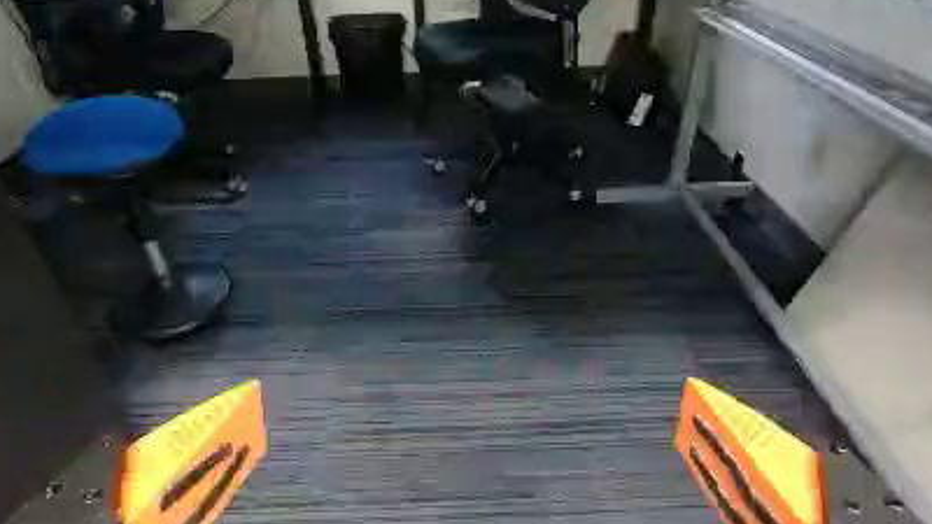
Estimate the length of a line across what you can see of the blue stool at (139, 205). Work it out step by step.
True size ≈ 59.1 cm
Opposite edges: (79, 102), (209, 322)
Apparent size = √((209 − 79)² + (322 − 102)²) = 256 px
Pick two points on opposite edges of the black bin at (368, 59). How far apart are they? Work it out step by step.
True size ≈ 40.5 cm
Opposite edges: (368, 15), (368, 101)
Apparent size = 101 − 15 = 86 px
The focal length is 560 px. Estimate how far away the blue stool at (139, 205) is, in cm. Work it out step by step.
Distance = focal length × true size / apparent size = 560 × 59.1 / 256 = 129.3 cm
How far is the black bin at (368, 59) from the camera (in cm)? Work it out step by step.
Distance = focal length × true size / apparent size = 560 × 40.5 / 86 = 263.7 cm
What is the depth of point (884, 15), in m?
0.946
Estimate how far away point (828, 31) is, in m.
1.098
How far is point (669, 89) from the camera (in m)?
2.537
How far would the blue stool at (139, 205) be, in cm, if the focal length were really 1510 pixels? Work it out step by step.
Distance = focal length × true size / apparent size = 1510 × 59.1 / 256 = 348.6 cm
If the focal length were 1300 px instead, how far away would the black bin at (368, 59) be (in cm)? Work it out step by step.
Distance = focal length × true size / apparent size = 1300 × 40.5 / 86 = 612.2 cm
